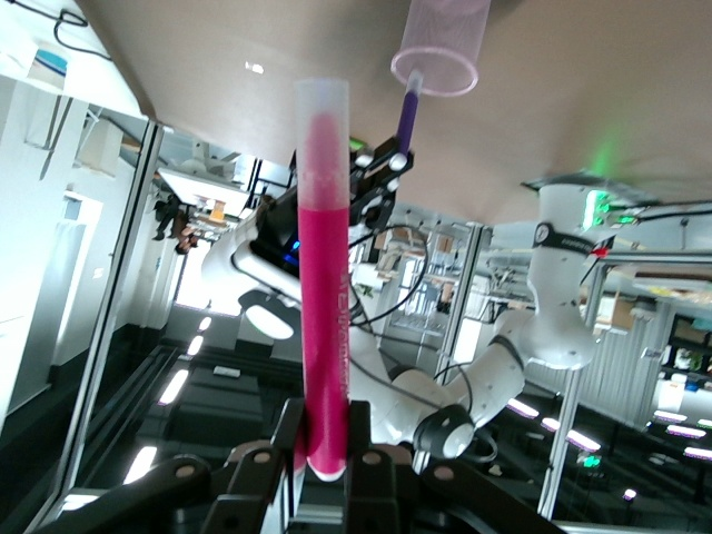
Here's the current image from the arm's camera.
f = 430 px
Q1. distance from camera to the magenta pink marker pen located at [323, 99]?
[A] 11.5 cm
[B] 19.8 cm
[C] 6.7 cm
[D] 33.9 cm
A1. [A]

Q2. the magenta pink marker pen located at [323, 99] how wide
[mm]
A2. 15 mm

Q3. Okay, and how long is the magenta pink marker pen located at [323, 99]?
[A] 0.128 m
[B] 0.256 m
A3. [A]

